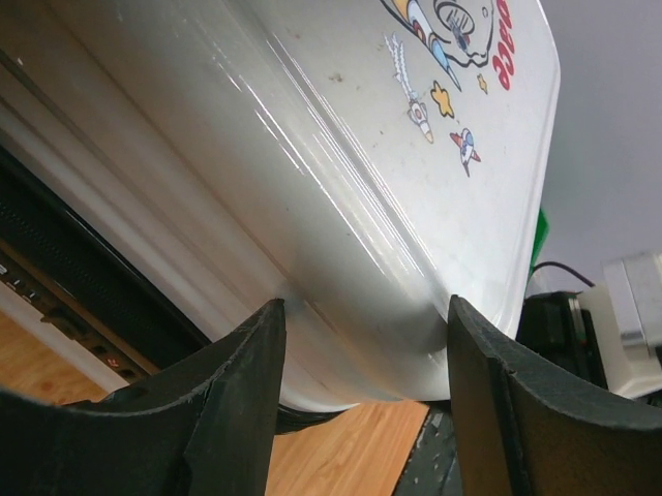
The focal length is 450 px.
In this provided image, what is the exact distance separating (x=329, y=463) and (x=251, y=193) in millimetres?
324

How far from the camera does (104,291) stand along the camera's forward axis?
0.489ft

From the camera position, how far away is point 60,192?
14.0 centimetres

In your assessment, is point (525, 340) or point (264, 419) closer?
point (264, 419)

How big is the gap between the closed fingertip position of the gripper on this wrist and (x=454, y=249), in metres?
0.040

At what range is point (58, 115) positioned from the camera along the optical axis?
12.5 cm

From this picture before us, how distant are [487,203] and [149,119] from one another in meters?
0.134

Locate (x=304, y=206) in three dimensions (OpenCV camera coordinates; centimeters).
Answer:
(-0.7, -1.1, 12.3)

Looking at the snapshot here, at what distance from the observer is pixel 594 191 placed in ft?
2.458

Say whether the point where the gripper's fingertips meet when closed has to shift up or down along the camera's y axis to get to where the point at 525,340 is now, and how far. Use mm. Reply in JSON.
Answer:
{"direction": "down", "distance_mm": 35}

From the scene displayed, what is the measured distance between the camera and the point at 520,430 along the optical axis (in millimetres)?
71

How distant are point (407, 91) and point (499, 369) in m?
0.110

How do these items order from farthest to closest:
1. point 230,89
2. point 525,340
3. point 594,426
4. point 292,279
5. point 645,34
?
point 645,34
point 525,340
point 292,279
point 230,89
point 594,426

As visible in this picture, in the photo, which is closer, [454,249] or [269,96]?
[269,96]

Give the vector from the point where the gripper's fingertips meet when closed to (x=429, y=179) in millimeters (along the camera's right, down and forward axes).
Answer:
(24, -43, 9)

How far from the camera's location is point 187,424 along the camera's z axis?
6.7cm

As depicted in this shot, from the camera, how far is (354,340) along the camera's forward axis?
0.143m

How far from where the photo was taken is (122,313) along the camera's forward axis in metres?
0.152

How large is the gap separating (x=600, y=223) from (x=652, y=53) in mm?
290

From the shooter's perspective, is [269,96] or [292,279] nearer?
[269,96]

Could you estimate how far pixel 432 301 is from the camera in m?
0.144

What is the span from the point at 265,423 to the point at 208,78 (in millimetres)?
87

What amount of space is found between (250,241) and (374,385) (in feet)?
0.221

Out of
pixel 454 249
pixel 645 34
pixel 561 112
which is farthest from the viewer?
pixel 561 112

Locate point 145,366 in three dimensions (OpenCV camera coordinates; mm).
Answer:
(-64, 41, 160)

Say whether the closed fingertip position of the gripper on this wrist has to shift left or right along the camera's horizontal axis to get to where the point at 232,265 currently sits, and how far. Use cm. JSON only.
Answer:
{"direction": "left", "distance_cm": 4.1}

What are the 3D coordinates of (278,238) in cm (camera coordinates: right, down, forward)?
(-1.4, -0.3, 12.8)
